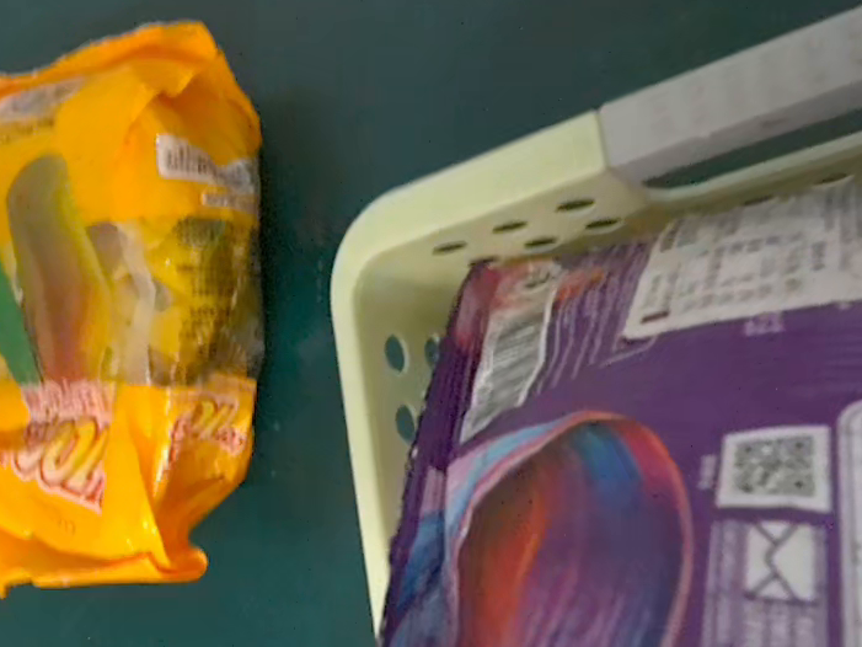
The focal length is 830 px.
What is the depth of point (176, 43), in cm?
27.0
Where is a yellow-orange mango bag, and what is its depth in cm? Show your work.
Pixel: (84, 175)
Endpoints: (69, 56), (133, 581)
Size in the image = √((133 - 69)² + (581 - 56)²) = 529 px
Actual size ≈ 16.5 cm
Distance from the camera = focal length · actual size / size in the image = 830 · 16.5 / 529 = 25.9 cm
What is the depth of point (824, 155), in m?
0.15
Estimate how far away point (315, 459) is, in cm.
28.5
